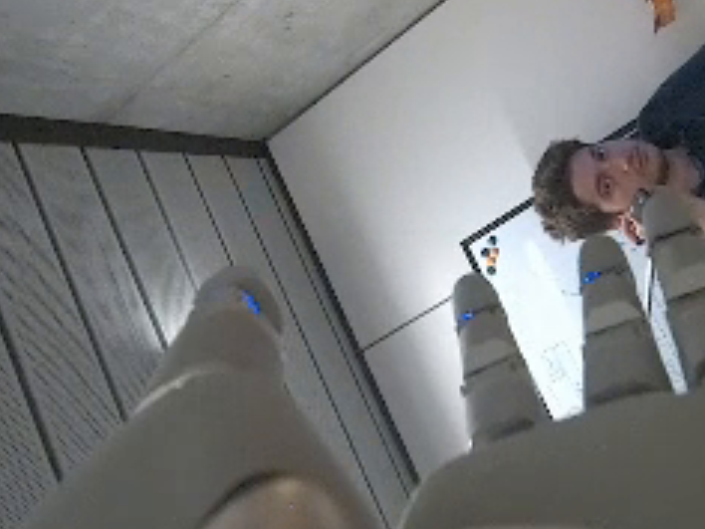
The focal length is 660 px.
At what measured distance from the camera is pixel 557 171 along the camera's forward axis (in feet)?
4.49

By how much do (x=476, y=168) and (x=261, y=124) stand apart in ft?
2.78

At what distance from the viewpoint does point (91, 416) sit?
1.68 meters

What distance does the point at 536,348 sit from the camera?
2031mm

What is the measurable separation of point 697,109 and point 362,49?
1.37 meters

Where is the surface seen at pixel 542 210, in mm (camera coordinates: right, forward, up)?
(430, 1430, 113)

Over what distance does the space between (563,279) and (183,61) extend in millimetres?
1274

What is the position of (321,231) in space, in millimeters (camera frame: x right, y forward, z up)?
(-106, 2708, 129)

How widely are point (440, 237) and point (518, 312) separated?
1.623 ft

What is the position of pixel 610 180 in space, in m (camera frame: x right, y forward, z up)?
(0.546, 1.317, 0.163)

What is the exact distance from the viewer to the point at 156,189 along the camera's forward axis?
2.18m

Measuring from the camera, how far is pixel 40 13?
1.55 m

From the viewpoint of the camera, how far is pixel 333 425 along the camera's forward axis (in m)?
2.33

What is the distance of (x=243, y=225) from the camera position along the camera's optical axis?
2.44m

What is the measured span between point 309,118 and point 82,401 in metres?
1.40

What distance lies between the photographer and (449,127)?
2401mm

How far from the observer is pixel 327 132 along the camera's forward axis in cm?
265.9
